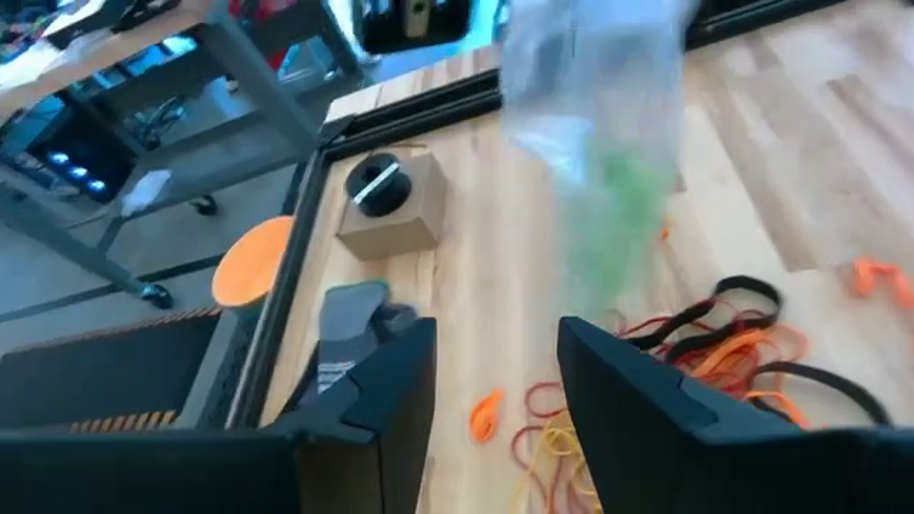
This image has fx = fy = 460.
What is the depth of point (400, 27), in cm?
21.5
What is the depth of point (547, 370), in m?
0.387
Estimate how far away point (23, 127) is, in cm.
269.4
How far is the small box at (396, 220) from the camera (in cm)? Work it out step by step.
Physical size: about 13.8 cm
Endpoints: (352, 254), (446, 183)
Size in pixels = sqrt((446 - 352)^2 + (254 - 183)^2) = 118 px
Depth = focal length * physical size / size in pixels = 460 * 13.8 / 118 = 53.8 cm
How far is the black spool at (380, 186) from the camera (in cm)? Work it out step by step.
Physical size: about 6.6 cm
Endpoints: (361, 163), (397, 207)
Size in pixels = sqrt((397 - 361)^2 + (207 - 163)^2) = 57 px
Depth = focal length * physical size / size in pixels = 460 * 6.6 / 57 = 53.3 cm
